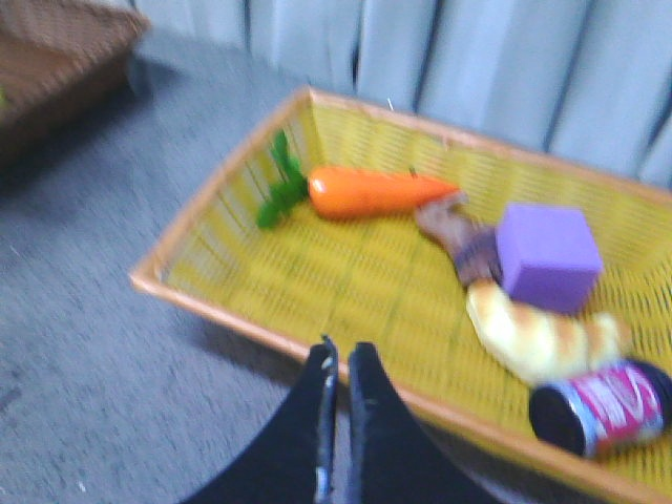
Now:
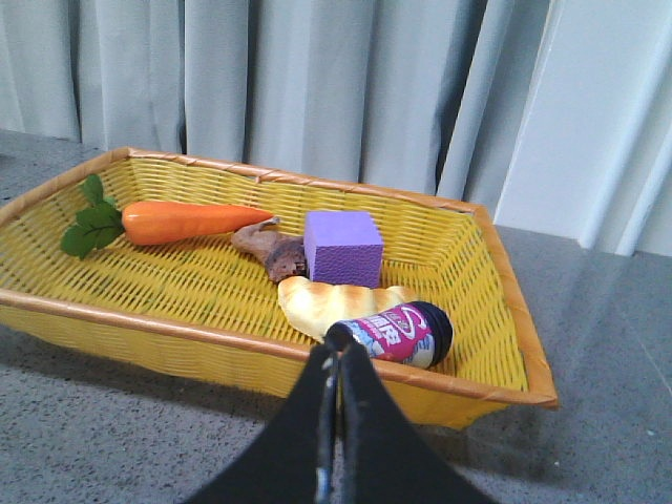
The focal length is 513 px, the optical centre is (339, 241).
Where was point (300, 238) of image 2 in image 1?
[493, 231]
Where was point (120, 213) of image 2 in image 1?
[306, 180]
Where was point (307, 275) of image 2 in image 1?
[501, 283]
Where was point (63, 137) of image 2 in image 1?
[233, 46]
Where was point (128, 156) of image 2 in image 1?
[310, 103]
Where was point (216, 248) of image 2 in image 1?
[398, 222]
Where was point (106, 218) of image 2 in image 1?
[294, 189]
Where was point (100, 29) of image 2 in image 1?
out of view
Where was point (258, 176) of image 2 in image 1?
[446, 138]
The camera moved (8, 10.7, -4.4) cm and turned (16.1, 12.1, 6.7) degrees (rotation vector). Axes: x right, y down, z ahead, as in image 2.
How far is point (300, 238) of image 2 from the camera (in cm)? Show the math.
In image 1: (493, 231)
Lens distortion: small
With the camera's turn undone = (493, 231) rotated by (-16.1, -12.1, -6.7) degrees = (389, 364)
Disparity in y = 364 - 238 = 126 px
Pixels from centre = 364 - 241 = 123 px
Depth = (focal length * move down - pixels from centre * move ahead) / disparity = (513 * 10.7 - 123 * (-4.4)) / 126 = (5489.1 - (-541.2)) / 126 = 6030.3 / 126 = 47.9 cm
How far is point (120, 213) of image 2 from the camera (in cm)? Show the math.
In image 1: (306, 180)
Lens distortion: small
With the camera's turn undone = (306, 180) rotated by (-16.1, -12.1, -6.7) degrees = (194, 337)
Disparity in y = 337 - 213 = 124 px
Pixels from centre = 337 - 241 = 96 px
Depth = (focal length * move down - pixels from centre * move ahead) / disparity = (513 * 10.7 - 96 * (-4.4)) / 124 = (5489.1 - (-422.4)) / 124 = 5911.5 / 124 = 47.7 cm
